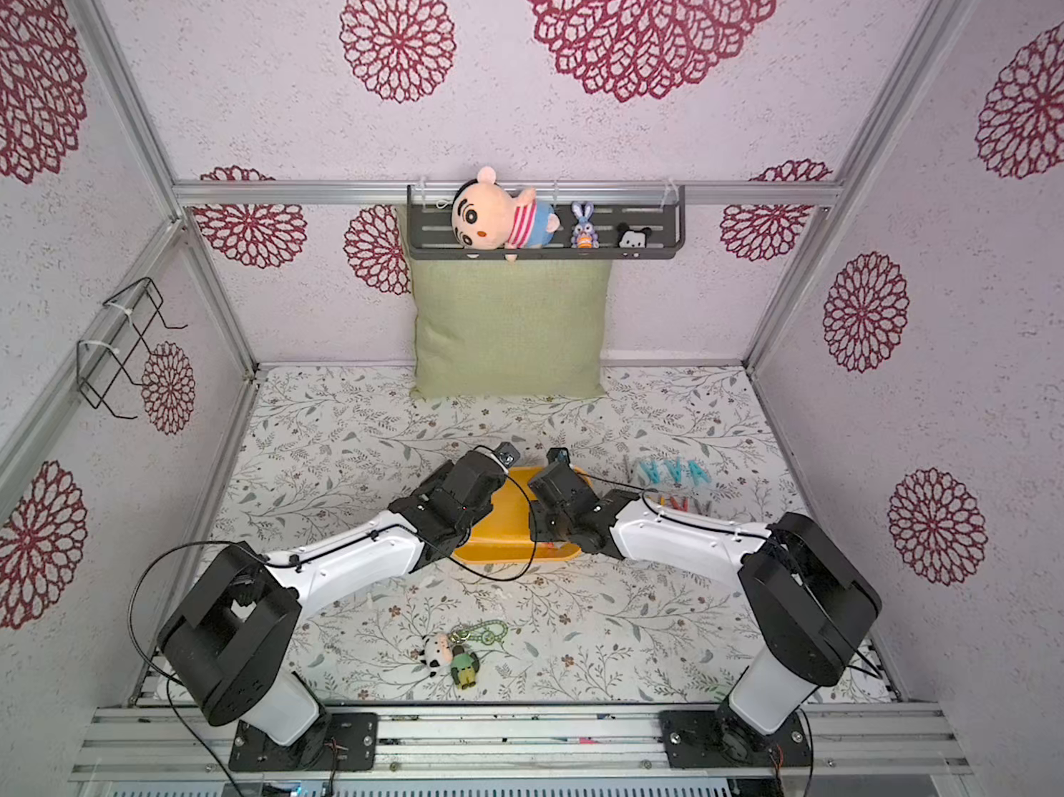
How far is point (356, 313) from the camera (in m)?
1.19
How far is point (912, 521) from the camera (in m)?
0.84
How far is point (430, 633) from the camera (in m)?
0.85
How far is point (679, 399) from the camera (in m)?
1.18
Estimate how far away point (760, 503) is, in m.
1.01
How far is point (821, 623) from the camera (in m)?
0.46
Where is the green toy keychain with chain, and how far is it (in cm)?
(465, 664), 80.8 cm
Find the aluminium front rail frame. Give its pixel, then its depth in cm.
(861, 740), 77.1 cm
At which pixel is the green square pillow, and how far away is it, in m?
(489, 327), 1.031 m
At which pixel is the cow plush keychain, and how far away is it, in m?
(435, 653), 0.815 m
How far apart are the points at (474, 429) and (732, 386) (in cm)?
59.7
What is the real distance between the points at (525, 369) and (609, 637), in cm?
52.0
